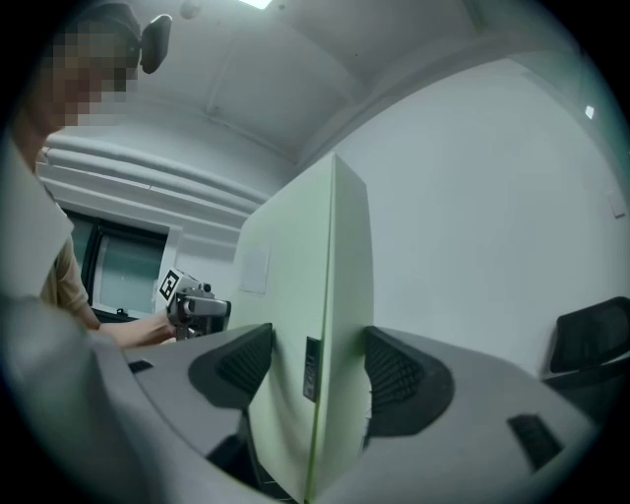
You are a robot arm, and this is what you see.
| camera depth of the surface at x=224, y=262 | 51in |
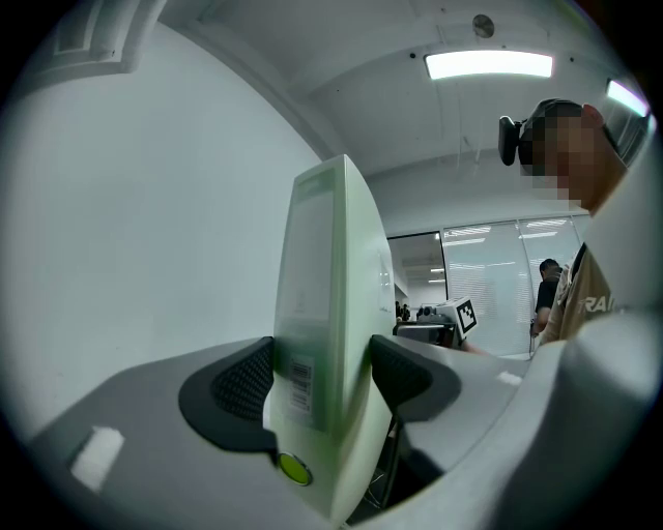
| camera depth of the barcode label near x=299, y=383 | 3in |
